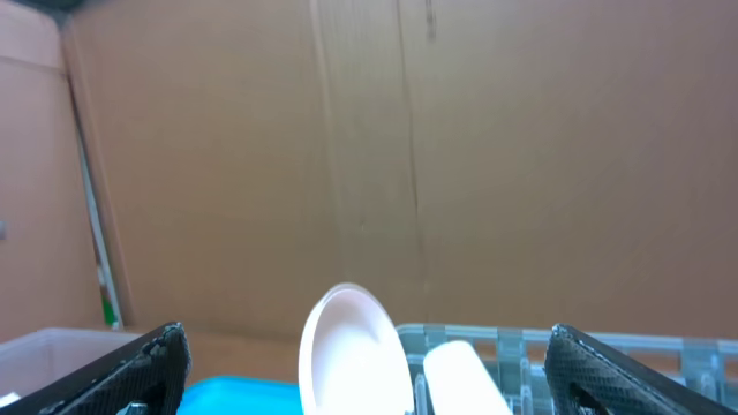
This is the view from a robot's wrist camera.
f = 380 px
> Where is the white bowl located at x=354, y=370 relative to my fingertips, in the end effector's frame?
0.013 m left / 0.246 m down / 0.210 m forward.
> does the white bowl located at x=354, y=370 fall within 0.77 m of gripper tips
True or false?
True.
